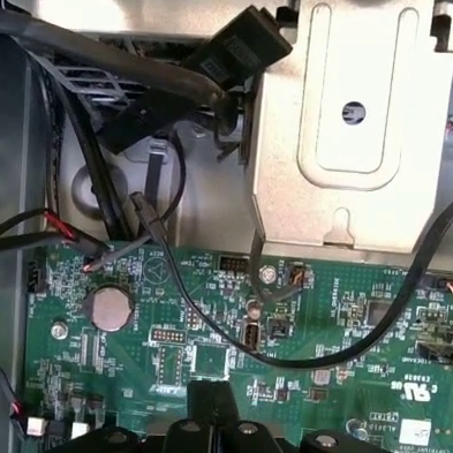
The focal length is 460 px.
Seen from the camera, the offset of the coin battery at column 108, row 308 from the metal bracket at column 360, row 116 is 80 mm left, 59 mm down and 90 mm forward.
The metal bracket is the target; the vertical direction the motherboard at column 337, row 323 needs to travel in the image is up.
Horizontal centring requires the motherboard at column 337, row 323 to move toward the left.
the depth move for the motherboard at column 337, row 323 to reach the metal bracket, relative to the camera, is closer
